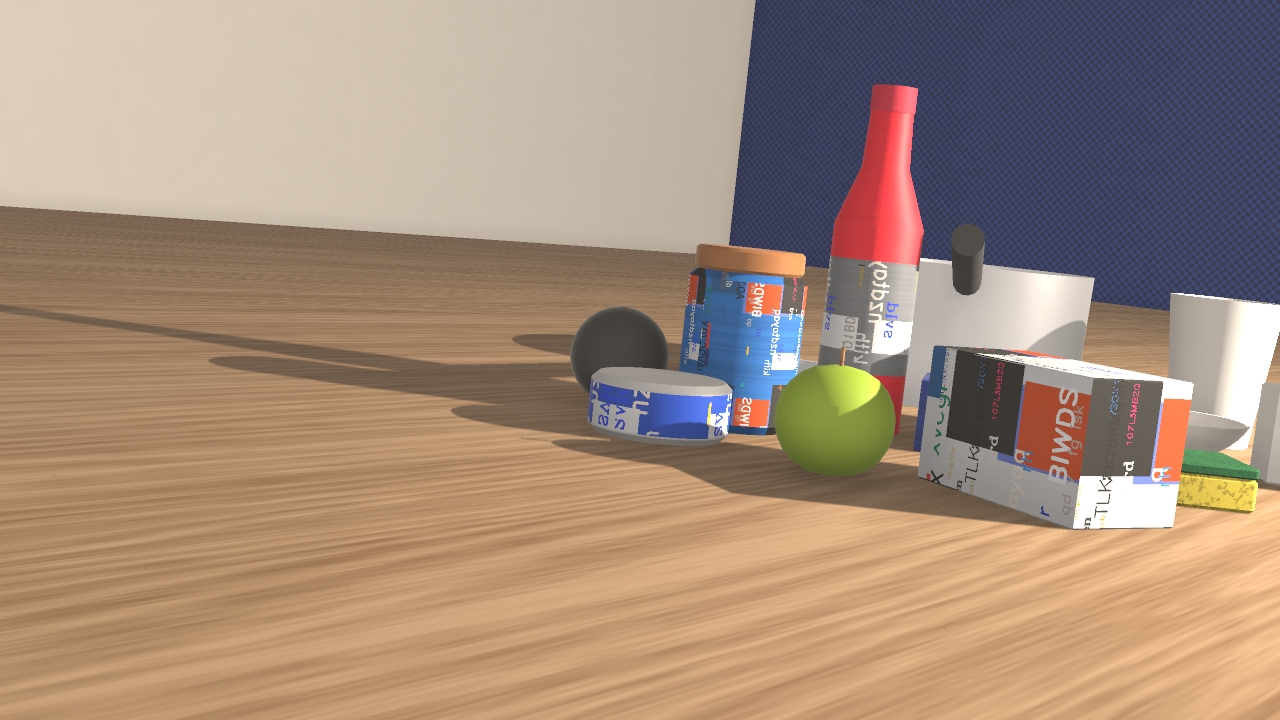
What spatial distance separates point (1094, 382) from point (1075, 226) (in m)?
3.709

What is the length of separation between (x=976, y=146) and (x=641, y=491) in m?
3.945

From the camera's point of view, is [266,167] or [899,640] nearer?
[899,640]

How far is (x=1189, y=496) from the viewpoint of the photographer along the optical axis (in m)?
0.798

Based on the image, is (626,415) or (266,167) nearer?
(626,415)

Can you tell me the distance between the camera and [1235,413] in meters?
1.071

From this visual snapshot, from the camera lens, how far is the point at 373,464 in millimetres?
684

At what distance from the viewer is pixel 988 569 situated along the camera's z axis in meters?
0.596

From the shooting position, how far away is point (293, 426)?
764 millimetres

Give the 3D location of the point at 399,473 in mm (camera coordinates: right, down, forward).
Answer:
(-112, 53, 669)

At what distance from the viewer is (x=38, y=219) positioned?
2651mm

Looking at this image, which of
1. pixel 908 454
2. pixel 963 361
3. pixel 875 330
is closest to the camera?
pixel 963 361

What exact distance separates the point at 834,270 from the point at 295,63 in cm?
286.0

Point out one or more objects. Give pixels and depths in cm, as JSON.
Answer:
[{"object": "jar", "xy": [745, 327], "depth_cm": 88.6}, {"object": "bottle", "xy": [877, 252], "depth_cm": 94.3}]

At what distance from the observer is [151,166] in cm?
330.5

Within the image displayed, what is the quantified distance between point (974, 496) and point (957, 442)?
31 mm

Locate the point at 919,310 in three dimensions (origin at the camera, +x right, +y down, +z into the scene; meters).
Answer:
(0.220, -0.039, 1.130)

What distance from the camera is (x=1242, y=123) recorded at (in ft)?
12.846
